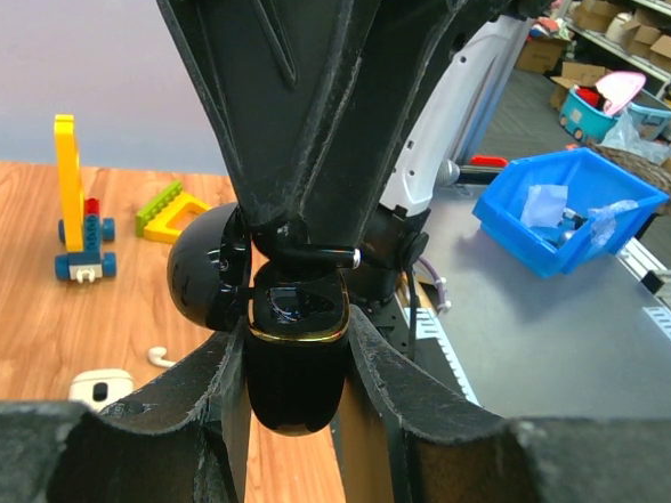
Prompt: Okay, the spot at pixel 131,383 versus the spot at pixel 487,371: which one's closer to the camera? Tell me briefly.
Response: Looks like the spot at pixel 131,383.

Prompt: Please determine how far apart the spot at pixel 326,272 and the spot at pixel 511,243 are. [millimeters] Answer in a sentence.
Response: I get 671 mm.

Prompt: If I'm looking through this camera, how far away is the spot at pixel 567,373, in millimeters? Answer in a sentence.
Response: That's 592 mm.

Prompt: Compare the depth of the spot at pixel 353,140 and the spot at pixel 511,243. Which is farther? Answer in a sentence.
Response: The spot at pixel 511,243 is more distant.

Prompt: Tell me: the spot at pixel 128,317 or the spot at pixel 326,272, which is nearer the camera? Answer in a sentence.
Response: The spot at pixel 326,272 is nearer.

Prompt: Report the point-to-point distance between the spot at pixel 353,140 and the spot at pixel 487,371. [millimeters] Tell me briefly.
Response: Best guess: 480 mm.

